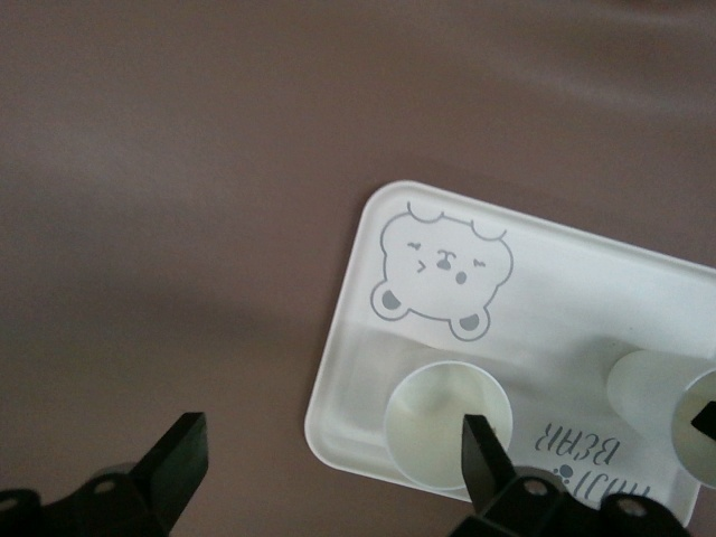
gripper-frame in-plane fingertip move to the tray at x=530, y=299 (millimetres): right 139, up 28
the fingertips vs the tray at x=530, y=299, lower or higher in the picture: lower
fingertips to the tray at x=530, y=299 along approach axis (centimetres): 16.9
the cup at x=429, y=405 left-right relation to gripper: right
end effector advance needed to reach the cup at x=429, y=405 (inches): 6.4
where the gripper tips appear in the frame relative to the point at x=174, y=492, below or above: above
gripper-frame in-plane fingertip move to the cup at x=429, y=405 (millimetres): right 62, down 53
